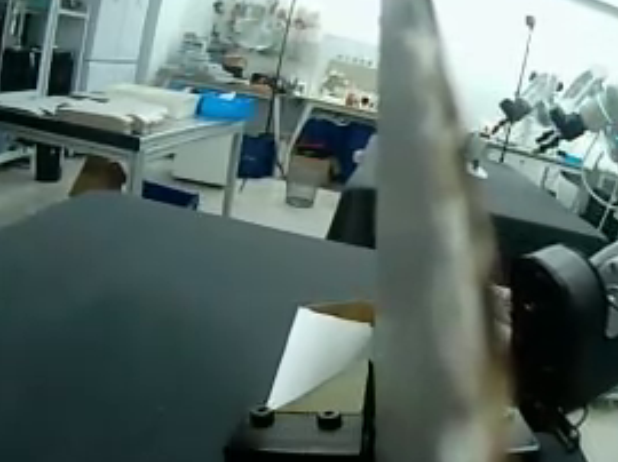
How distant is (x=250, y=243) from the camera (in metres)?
0.70

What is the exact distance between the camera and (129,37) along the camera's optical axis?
150.40 inches

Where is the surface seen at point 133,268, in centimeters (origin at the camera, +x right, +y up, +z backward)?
(-21.3, -4.7, -55.7)

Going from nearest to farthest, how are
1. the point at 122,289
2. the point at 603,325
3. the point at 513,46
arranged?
the point at 603,325, the point at 122,289, the point at 513,46

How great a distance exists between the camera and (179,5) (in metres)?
4.30

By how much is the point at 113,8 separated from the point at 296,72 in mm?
1893

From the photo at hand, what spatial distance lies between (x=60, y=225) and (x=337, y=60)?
164.75 inches

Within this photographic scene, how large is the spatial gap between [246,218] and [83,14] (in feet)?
6.62

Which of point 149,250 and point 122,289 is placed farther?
point 149,250

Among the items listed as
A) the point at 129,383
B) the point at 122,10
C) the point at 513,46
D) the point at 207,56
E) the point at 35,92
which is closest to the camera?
the point at 129,383

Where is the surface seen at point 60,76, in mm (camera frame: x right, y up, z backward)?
(-1928, 1114, -3184)

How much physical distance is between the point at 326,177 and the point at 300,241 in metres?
3.23

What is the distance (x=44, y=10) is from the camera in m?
2.80

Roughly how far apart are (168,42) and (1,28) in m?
2.15

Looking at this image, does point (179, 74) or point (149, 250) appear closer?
point (149, 250)

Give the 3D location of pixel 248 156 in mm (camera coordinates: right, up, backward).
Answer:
(-536, 640, -4156)

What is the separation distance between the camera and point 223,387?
15.21 inches

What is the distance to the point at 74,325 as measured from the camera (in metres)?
0.42

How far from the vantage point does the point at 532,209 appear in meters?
1.27

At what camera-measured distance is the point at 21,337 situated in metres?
0.38

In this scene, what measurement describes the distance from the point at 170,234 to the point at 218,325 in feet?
0.80

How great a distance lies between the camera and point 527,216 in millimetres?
1191

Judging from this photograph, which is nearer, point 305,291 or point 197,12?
point 305,291
